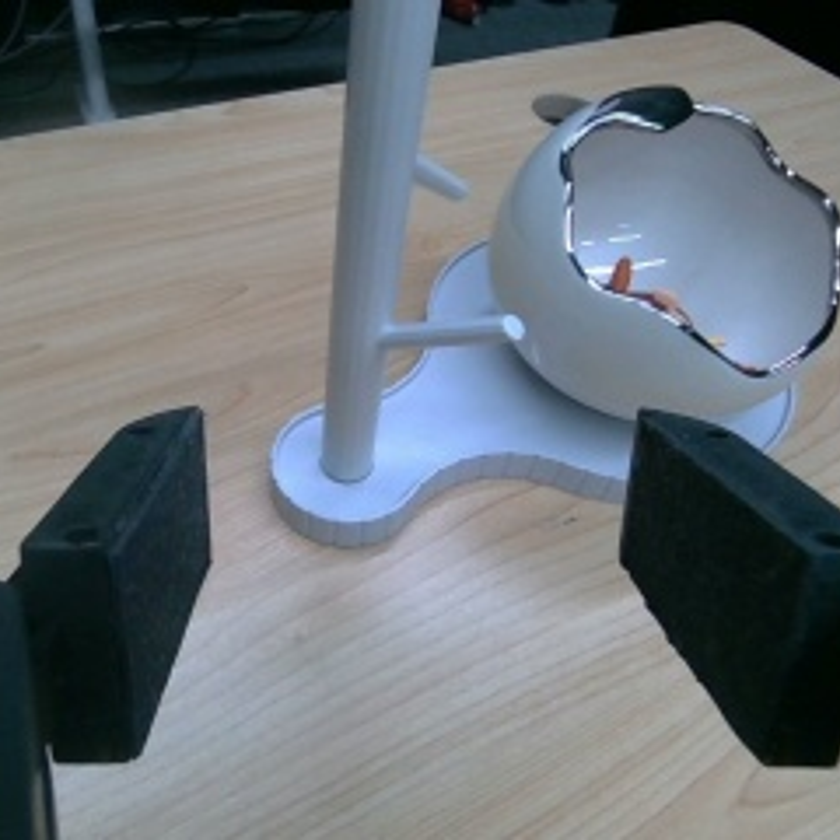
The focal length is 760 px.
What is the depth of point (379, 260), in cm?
21.3
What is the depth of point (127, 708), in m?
0.073
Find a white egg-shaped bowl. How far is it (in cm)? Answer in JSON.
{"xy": [652, 190], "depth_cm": 33.0}
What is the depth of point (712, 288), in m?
0.337
